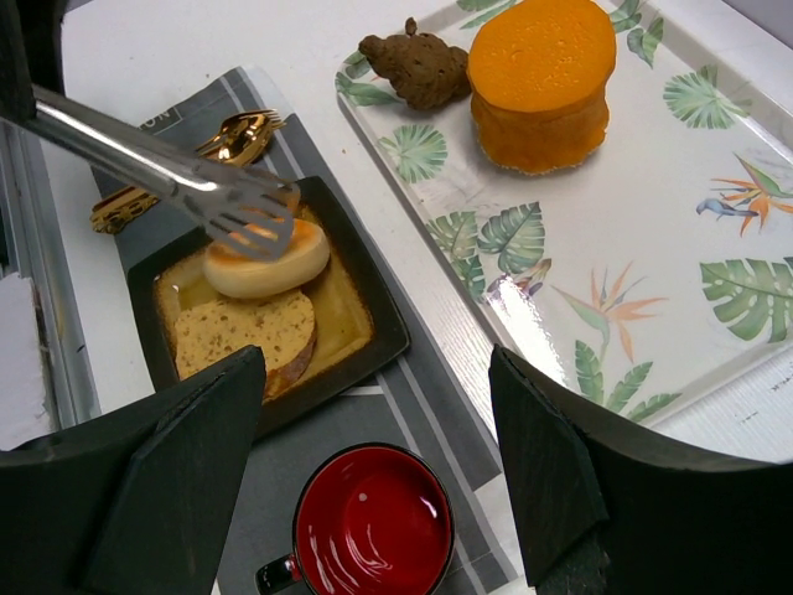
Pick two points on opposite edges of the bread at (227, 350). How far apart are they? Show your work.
Actual span ≈ 10.8 cm
Edge pixels: (176, 357), (315, 340)
Apparent span = √((315 − 176)² + (357 − 340)²) = 140 px
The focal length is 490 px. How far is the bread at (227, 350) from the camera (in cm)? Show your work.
Distance from the camera = focal length × actual span ÷ apparent span = 490 × 10.8 ÷ 140 = 37.8 cm
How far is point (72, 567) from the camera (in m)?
0.063
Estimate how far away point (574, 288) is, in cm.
37.8
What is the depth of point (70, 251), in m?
0.483
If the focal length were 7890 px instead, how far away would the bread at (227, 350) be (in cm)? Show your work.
Distance from the camera = focal length × actual span ÷ apparent span = 7890 × 10.8 ÷ 140 = 608.7 cm
